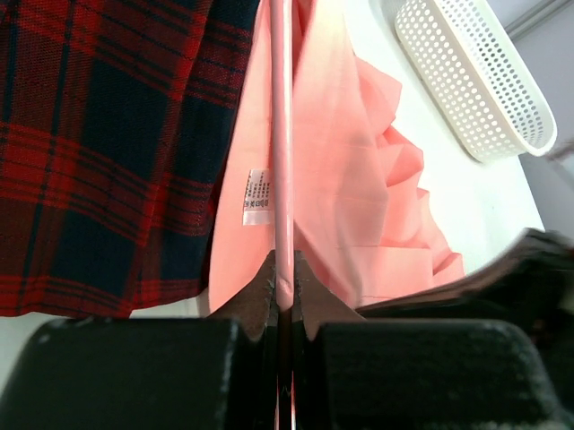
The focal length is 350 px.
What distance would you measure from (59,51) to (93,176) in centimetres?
5.8

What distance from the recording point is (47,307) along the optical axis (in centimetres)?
19.5

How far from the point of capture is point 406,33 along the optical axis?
565 millimetres

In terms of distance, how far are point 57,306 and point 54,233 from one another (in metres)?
0.045

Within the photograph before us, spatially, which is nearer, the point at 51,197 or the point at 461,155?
the point at 51,197

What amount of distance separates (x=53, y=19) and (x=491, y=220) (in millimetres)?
597

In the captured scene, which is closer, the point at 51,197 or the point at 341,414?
the point at 341,414

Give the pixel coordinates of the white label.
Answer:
(256, 198)

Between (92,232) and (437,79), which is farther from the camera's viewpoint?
(437,79)

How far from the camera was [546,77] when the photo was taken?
2.444 feet

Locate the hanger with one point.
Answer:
[282, 134]

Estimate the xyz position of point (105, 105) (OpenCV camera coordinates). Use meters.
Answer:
(-0.086, -0.052, 0.168)

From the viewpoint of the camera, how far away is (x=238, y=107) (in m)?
0.185

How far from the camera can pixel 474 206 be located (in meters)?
0.538

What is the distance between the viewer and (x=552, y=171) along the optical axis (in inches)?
27.97

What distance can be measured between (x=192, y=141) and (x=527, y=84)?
72.2 cm

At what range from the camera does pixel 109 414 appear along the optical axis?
30 millimetres

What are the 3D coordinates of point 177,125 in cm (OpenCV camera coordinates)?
(-5.2, -4.2, 16.7)

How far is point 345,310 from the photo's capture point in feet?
0.282
